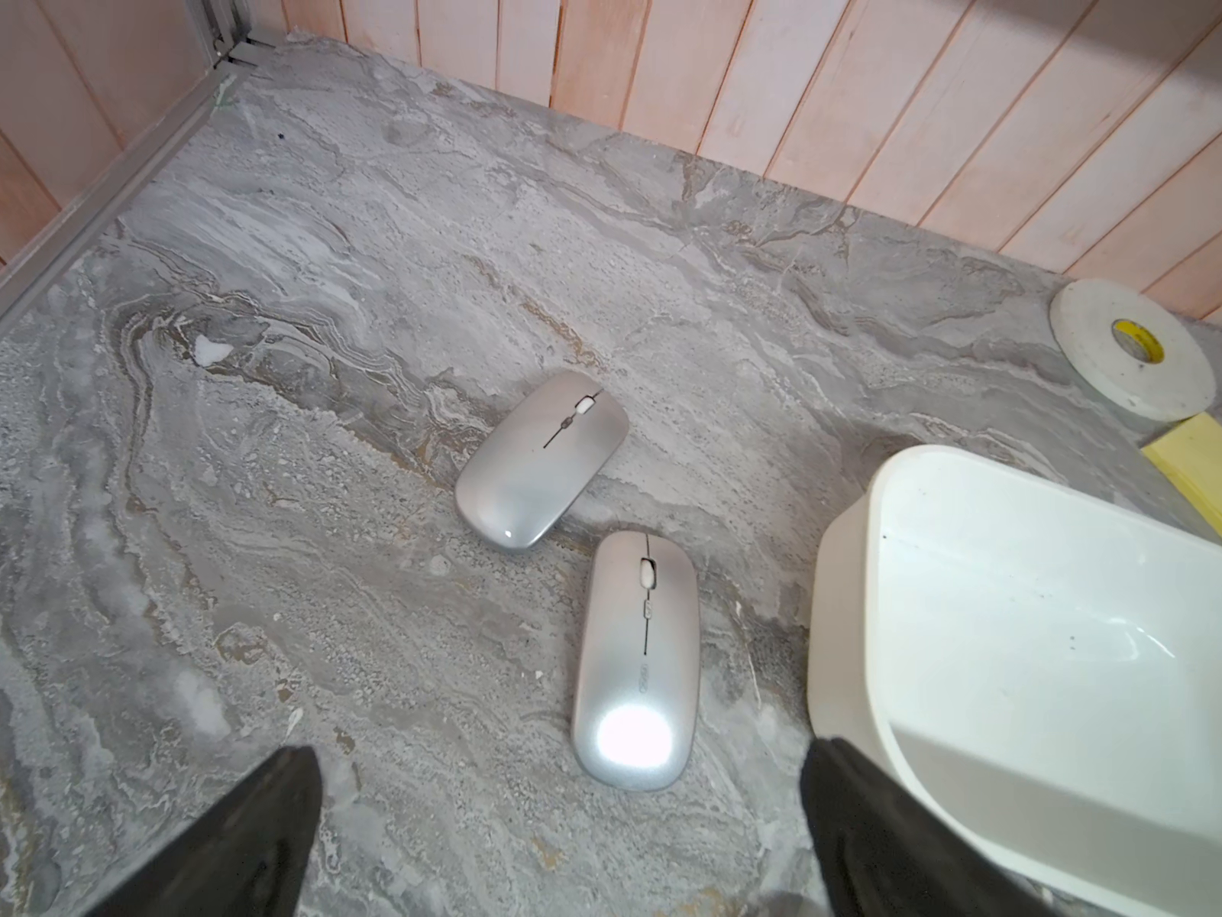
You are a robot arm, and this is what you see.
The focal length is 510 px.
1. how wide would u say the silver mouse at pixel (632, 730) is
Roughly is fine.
Around 54 mm.
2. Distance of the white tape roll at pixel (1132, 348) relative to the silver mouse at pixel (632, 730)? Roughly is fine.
Around 487 mm.
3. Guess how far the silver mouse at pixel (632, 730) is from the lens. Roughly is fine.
Around 218 mm.
